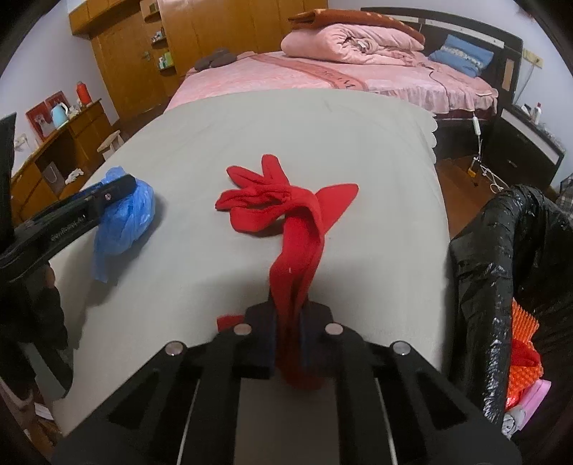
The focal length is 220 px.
**Out of the point at (x=460, y=209) and the point at (x=149, y=331), which is closer in?**
The point at (x=149, y=331).

**Which is at a greater distance from the camera, the point at (x=148, y=92) or the point at (x=133, y=361)?**
The point at (x=148, y=92).

**From this vantage point, how far off is the point at (x=182, y=83) (cm)? A rough figure will do. Spell it out.**
One hundred nine centimetres.

